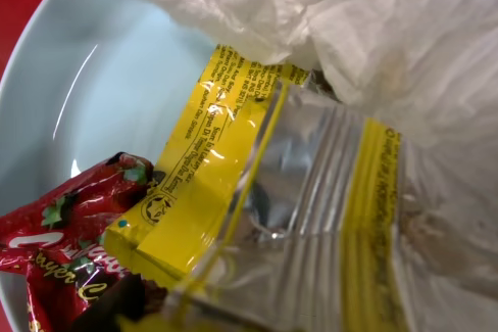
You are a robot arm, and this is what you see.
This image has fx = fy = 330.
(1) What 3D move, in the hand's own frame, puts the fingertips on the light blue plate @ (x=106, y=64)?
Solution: 3.7 cm to the left; 5.6 cm up; 4.4 cm forward
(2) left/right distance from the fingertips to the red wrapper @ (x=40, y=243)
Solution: 4.4 cm to the left
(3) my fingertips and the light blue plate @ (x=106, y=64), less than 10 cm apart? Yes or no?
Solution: yes
